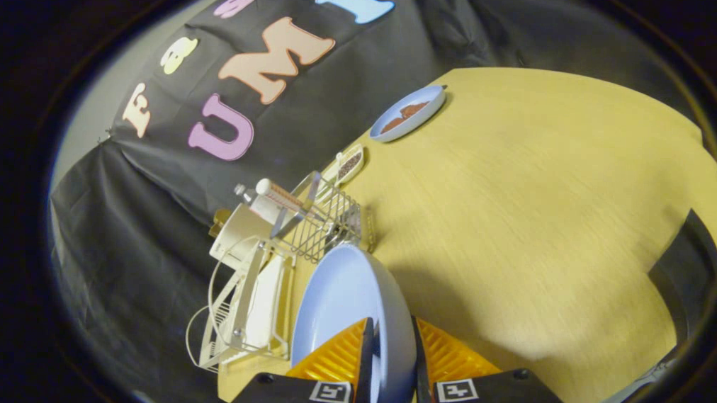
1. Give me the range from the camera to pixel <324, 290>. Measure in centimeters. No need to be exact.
About 24 cm
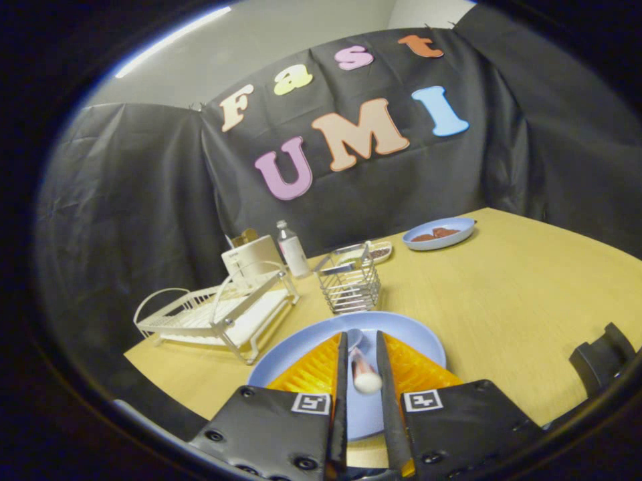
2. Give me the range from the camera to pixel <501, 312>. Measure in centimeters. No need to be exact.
About 17 cm
